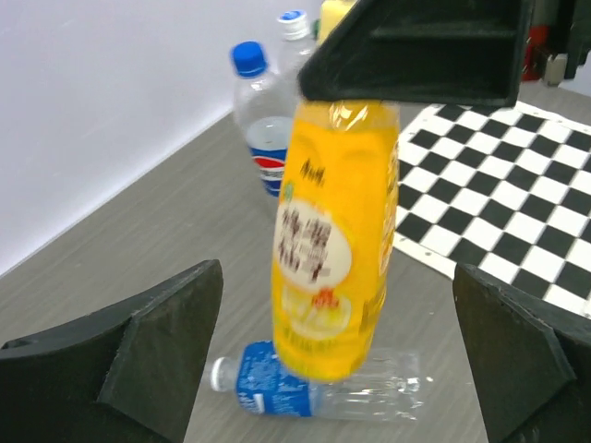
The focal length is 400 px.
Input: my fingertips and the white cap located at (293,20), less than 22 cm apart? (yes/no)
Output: no
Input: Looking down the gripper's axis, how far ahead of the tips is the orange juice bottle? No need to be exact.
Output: 5 cm
